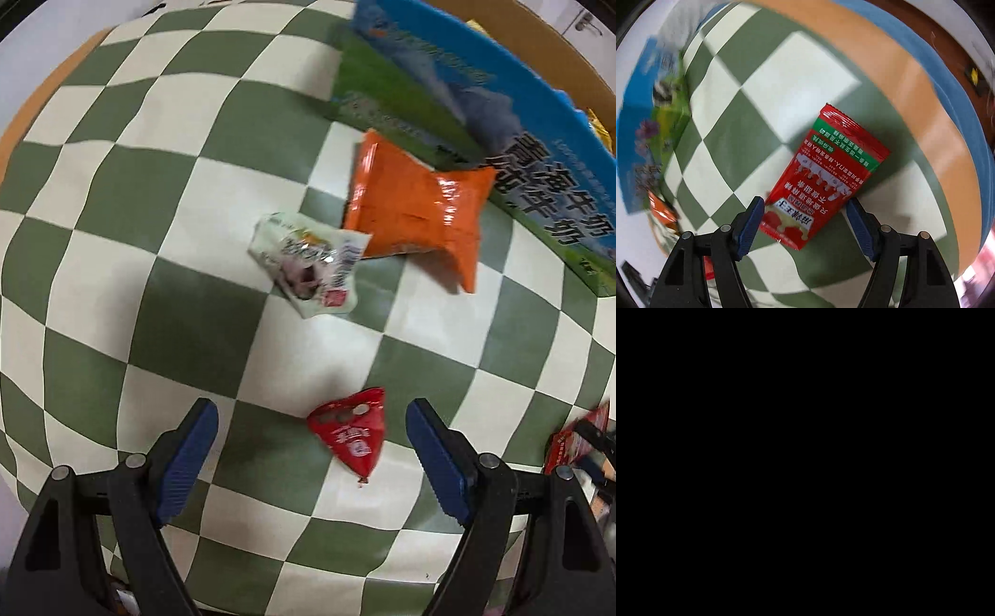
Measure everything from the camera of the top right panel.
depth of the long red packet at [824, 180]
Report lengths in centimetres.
9.4 cm.
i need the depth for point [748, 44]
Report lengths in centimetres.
I'd say 10.9 cm.
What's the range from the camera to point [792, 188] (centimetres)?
Maybe 10.1 cm.
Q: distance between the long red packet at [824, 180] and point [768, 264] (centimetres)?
About 14.3 cm.
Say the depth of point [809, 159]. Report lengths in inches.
Point [809, 159] sits about 3.7 in away.
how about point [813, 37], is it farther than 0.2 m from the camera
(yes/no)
no
